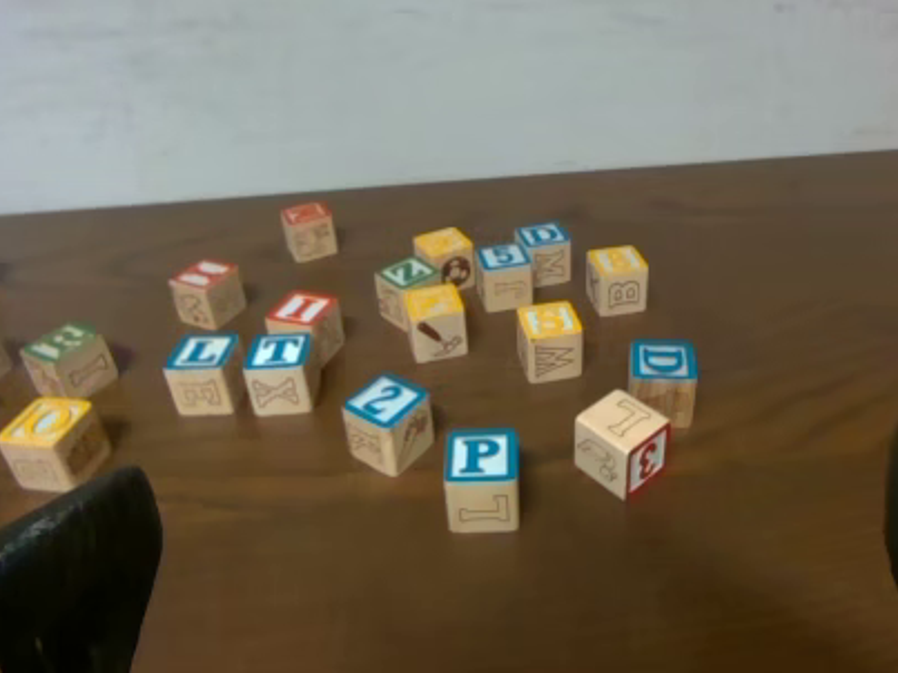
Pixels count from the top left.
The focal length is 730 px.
open gripper how much for the pale wooden cube seen at column 386, row 415? (Unit: meters) A rough figure will do.
0.04 m
